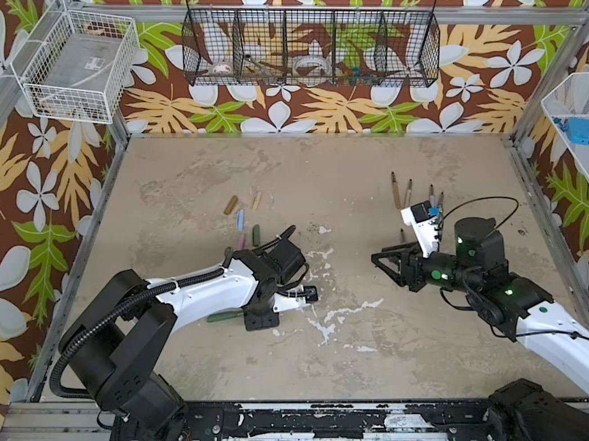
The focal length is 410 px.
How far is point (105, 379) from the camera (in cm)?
43.9
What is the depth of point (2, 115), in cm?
71.7
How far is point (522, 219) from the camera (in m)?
1.050
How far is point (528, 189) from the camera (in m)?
1.139
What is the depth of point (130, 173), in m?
1.157
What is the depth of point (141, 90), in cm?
113.7
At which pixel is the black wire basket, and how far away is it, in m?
(311, 40), 1.008 m
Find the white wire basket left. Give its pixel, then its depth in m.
(80, 65), 0.873 m
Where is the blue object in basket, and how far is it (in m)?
(580, 131), 0.871 m
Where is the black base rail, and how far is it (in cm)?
(240, 426), 76.3 cm
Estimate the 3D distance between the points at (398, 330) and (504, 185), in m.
0.533
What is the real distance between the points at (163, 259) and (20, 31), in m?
0.554
